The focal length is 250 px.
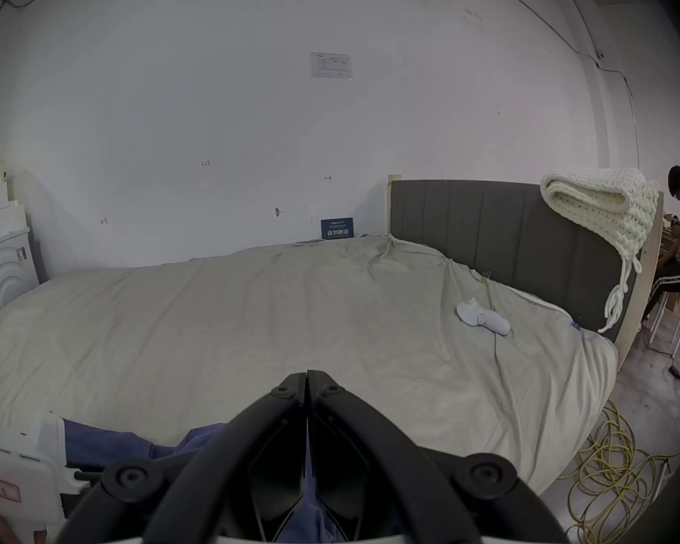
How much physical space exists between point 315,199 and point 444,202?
0.65 meters

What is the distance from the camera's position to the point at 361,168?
49.05 inches

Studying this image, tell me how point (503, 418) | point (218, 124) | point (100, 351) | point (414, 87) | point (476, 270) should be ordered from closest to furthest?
1. point (503, 418)
2. point (100, 351)
3. point (476, 270)
4. point (218, 124)
5. point (414, 87)

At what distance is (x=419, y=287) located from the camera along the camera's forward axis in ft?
2.18

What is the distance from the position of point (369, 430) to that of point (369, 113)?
1.42m

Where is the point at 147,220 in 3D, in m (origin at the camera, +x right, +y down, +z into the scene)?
(-0.965, -0.260, 0.984)

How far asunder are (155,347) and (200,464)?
1.682 feet

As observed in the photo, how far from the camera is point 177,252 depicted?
42.74 inches

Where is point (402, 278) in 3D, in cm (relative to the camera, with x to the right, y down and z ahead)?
(18.6, 1.9, 73.3)

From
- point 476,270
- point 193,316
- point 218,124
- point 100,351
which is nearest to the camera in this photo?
point 100,351

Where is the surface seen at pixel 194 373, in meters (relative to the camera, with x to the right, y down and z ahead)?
(-0.250, 0.181, 0.363)

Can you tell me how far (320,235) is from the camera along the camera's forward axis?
4.246 feet

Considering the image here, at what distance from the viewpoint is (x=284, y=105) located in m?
1.03

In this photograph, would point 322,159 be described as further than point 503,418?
Yes

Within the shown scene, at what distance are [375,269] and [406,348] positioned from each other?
40.1 centimetres

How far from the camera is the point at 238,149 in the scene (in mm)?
1036

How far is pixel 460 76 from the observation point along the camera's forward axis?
4.000 ft

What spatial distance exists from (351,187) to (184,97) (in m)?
0.99

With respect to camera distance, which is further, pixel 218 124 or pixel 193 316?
pixel 218 124

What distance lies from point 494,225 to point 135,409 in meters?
0.91

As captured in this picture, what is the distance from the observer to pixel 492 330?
18.24 inches

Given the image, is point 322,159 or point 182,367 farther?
point 322,159

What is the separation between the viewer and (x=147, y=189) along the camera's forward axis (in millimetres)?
940
